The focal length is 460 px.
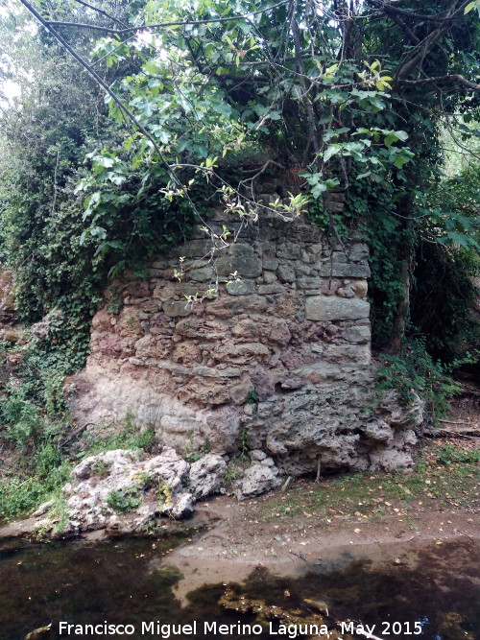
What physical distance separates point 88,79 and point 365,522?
5.73 m

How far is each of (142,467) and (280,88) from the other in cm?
382

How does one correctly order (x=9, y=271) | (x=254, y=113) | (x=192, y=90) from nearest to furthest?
(x=192, y=90) < (x=254, y=113) < (x=9, y=271)

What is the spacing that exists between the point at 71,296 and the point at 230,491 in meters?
2.90

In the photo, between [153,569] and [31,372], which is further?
[31,372]

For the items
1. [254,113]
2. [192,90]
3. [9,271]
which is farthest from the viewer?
[9,271]

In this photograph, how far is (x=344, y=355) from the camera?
478 cm

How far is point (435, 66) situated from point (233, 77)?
2.37 m

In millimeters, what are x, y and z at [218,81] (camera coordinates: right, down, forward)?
(-211, -2340, 4547)

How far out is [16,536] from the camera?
3762 millimetres

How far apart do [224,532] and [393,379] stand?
2320mm

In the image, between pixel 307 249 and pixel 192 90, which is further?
pixel 307 249

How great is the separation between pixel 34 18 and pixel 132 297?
13.2ft

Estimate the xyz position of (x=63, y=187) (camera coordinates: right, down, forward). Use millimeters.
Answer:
(-2101, -1580, 5539)

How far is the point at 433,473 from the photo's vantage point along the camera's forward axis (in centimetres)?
468

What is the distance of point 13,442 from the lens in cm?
500

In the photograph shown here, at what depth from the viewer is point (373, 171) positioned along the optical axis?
454cm

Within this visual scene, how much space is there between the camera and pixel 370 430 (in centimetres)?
468

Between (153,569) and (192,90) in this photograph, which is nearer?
(153,569)

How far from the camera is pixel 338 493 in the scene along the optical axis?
433 centimetres

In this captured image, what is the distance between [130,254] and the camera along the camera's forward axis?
4852 mm

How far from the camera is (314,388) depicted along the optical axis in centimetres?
466

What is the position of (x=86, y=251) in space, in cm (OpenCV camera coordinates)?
(-169, -75, 514)
